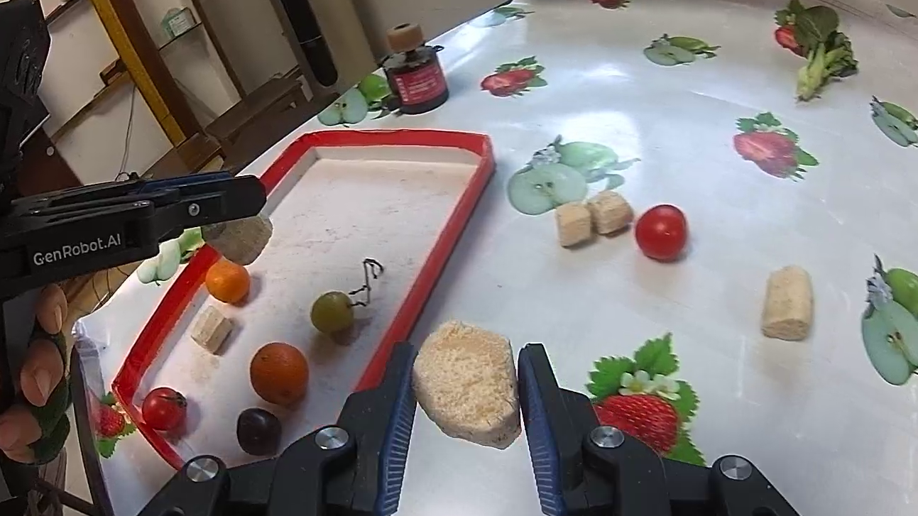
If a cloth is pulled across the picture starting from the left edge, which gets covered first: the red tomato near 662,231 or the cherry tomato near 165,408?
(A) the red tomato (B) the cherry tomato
B

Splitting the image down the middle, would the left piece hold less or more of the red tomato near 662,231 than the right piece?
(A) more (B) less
B

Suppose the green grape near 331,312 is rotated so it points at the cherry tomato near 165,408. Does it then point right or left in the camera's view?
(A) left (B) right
A

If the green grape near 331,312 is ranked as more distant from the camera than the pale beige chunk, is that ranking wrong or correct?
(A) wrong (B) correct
B

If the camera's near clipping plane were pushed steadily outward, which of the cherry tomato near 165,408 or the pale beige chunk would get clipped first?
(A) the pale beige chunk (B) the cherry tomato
A

